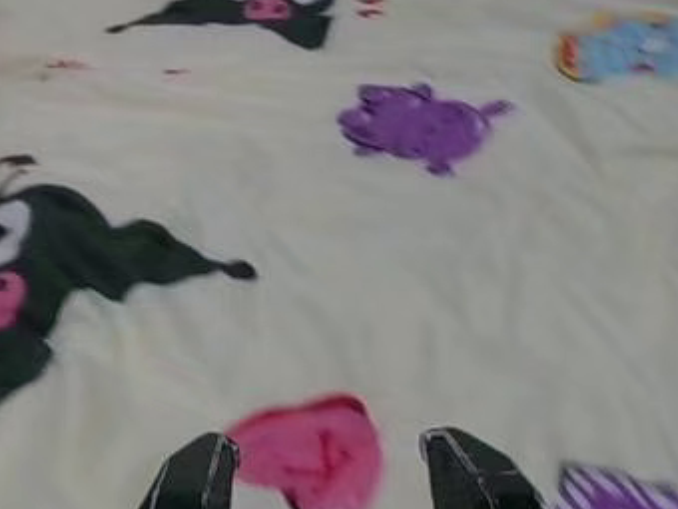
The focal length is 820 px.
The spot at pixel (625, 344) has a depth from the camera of 398 millimetres.
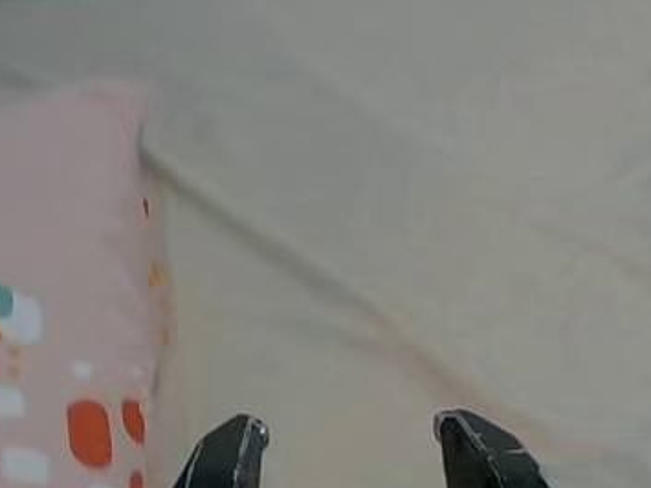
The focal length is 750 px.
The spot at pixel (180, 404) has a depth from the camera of 480 millimetres.
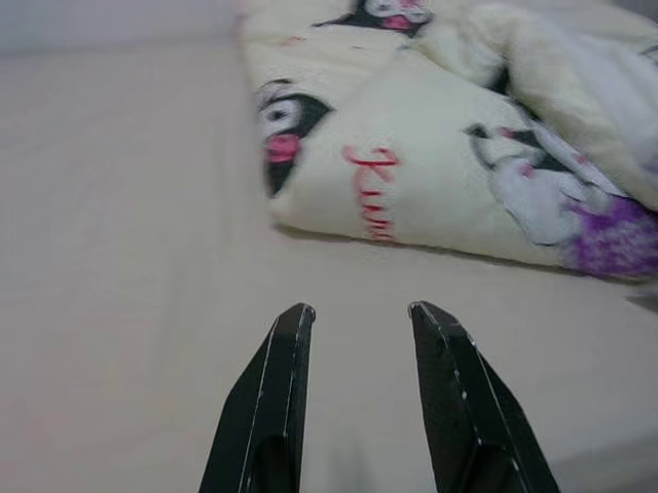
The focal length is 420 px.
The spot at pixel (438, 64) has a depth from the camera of 494 millimetres.
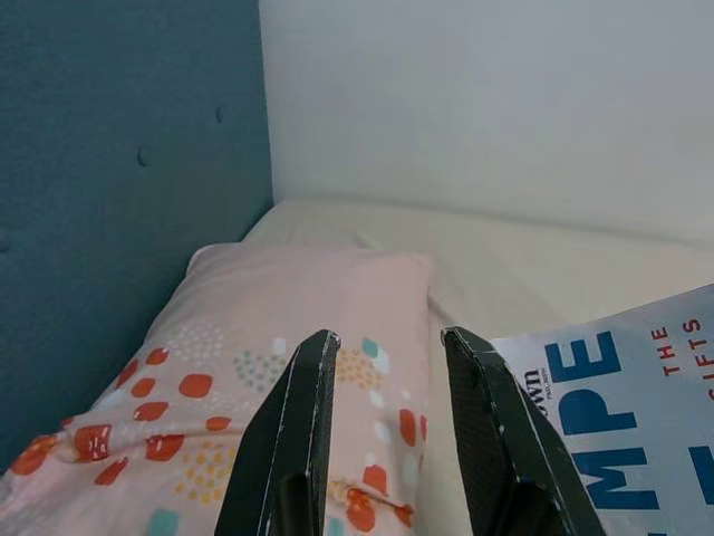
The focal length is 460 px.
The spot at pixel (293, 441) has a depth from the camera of 73 millimetres.
